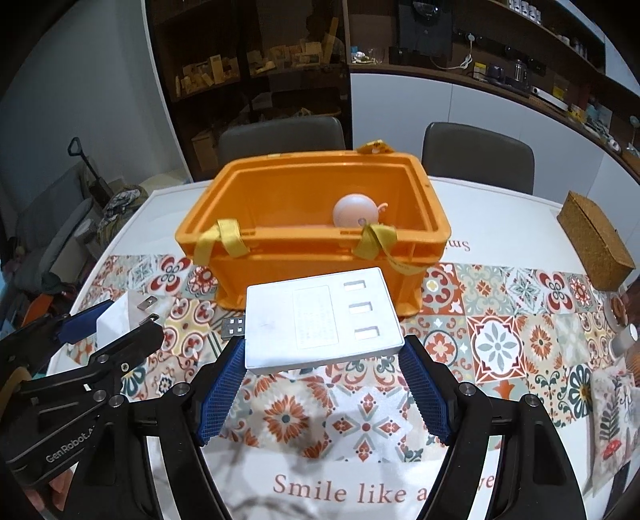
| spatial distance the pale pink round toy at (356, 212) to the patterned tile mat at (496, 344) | 284 millimeters. |
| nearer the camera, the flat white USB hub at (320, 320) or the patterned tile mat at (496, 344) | The flat white USB hub. |
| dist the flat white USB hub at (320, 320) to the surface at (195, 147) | 1342 millimeters. |
